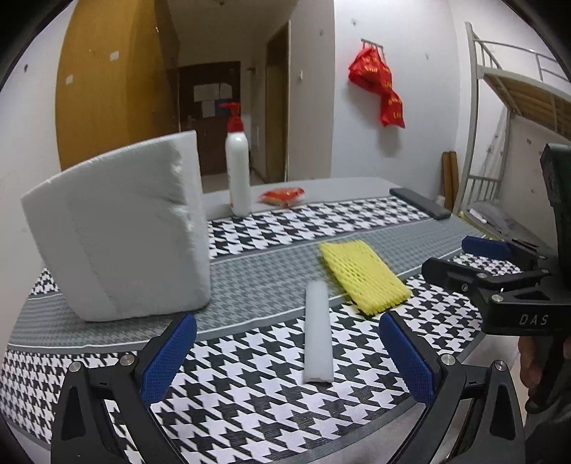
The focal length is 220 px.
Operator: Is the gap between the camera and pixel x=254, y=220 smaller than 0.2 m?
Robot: No.
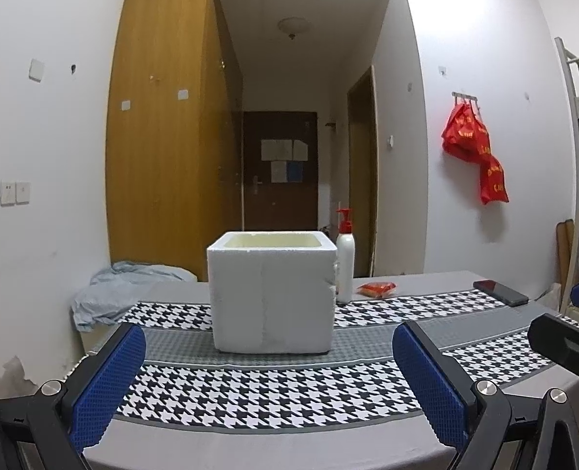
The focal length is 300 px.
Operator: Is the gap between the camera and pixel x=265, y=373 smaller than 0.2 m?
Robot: No.
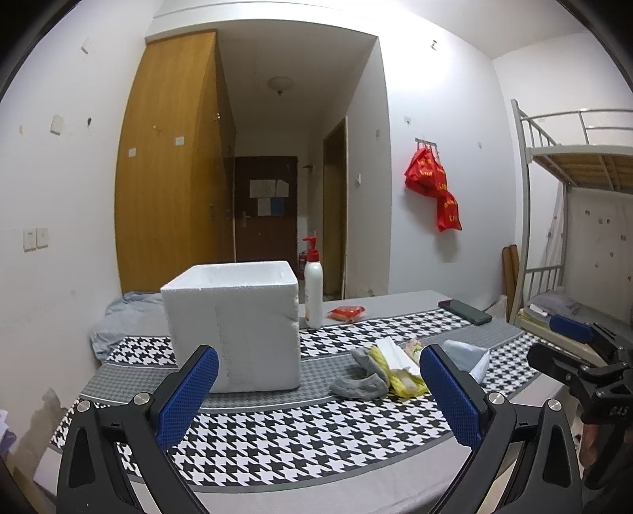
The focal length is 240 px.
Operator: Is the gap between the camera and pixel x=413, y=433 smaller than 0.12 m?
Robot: No.
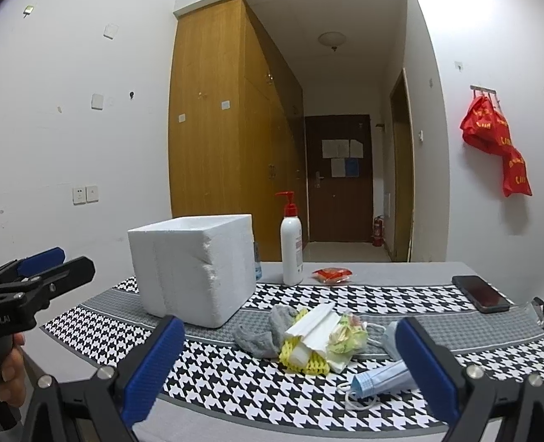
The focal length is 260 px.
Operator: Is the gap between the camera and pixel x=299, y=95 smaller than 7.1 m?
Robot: Yes.
